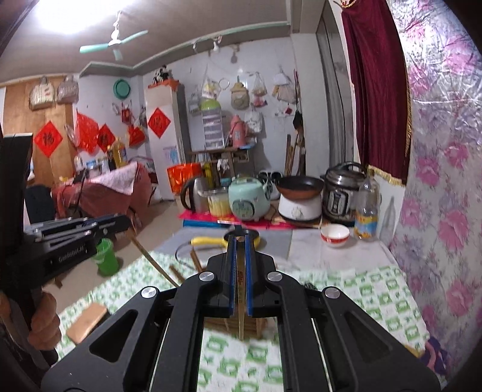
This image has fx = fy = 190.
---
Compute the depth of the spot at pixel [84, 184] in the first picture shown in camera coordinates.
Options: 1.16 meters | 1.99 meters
1.16 meters
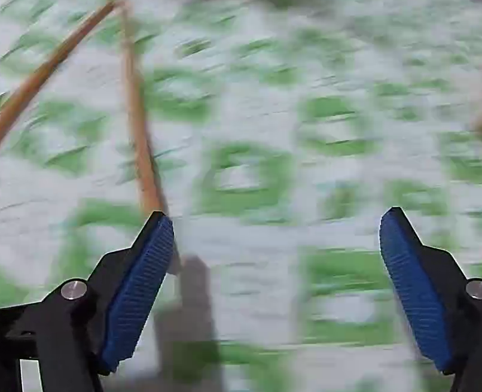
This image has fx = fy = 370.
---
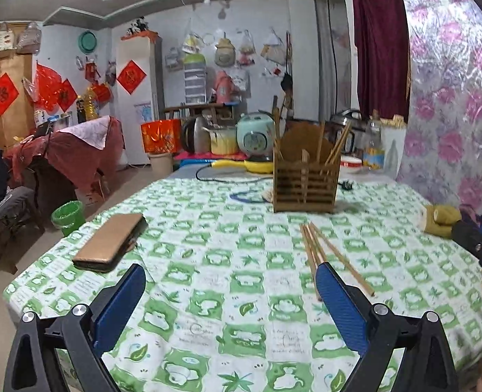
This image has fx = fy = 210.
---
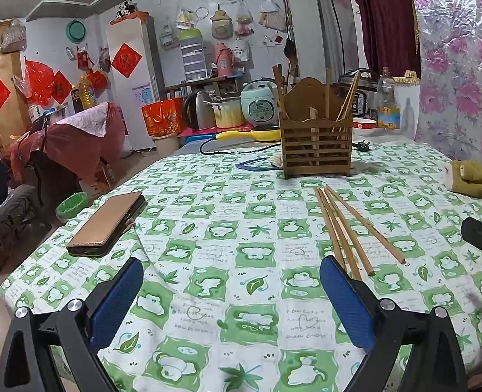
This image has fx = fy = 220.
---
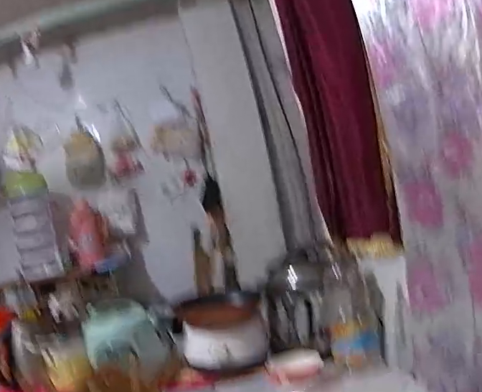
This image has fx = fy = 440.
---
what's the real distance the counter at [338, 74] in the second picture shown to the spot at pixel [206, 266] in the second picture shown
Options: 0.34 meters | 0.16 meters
0.16 meters
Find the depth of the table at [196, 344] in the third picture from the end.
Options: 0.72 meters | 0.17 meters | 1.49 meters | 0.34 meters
0.17 meters
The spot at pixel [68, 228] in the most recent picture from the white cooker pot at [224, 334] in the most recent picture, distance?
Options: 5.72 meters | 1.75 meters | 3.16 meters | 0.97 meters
1.75 meters
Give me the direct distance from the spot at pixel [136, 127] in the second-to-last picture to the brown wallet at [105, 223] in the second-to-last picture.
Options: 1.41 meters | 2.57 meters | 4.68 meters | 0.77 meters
2.57 meters
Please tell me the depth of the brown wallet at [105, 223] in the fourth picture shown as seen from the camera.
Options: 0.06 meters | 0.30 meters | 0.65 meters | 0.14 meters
0.30 meters
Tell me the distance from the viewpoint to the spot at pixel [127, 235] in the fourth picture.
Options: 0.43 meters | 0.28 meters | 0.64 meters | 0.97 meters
0.28 meters
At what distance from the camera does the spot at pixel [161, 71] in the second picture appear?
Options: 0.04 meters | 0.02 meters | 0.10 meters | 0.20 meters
0.20 meters
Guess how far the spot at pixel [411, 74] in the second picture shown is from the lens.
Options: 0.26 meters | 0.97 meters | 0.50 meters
0.26 meters
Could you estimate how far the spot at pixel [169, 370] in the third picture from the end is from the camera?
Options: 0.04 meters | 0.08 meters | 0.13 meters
0.13 meters
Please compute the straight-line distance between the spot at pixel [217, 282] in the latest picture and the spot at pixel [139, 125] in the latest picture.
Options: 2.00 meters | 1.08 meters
1.08 meters
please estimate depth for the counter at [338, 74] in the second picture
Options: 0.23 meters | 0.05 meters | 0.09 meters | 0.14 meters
0.23 meters
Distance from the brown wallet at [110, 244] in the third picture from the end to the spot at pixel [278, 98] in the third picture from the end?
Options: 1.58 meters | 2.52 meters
2.52 meters
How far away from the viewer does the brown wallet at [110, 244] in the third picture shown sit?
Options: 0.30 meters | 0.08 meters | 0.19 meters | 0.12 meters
0.30 meters
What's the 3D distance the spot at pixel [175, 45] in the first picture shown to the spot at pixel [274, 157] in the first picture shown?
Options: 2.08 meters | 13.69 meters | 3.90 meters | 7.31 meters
2.08 meters
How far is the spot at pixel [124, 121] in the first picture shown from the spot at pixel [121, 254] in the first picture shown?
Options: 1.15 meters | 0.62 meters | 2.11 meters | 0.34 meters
2.11 meters
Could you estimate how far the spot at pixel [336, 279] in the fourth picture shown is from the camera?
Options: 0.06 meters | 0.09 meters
0.09 meters
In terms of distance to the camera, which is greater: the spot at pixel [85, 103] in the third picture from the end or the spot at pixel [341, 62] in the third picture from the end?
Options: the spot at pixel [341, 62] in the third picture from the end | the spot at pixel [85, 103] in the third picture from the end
the spot at pixel [341, 62] in the third picture from the end
